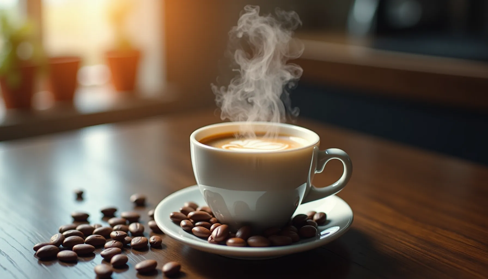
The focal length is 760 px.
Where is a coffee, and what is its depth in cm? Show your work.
Location: (253, 142)
Opposite edges: (200, 141), (307, 143)
Apparent span = sqrt((307 - 200)^2 + (143 - 141)^2) = 107 px
Real span ≈ 8.1 cm
Depth = focal length * real span / apparent span = 760 * 8.1 / 107 = 57.5 cm
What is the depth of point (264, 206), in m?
0.523
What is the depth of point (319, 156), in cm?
54.0
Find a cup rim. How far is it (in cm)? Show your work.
Location: (239, 123)
Opposite edges: (189, 137), (319, 137)
Apparent span = 319 - 189 = 130 px
Real span ≈ 9.5 cm
Depth = focal length * real span / apparent span = 760 * 9.5 / 130 = 55.5 cm
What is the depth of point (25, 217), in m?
0.587
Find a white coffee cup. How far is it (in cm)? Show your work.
Location: (261, 176)
Opposite edges: (195, 178), (351, 173)
Apparent span = sqrt((351 - 195)^2 + (178 - 173)^2) = 156 px
Real span ≈ 10.8 cm
Depth = focal length * real span / apparent span = 760 * 10.8 / 156 = 52.6 cm
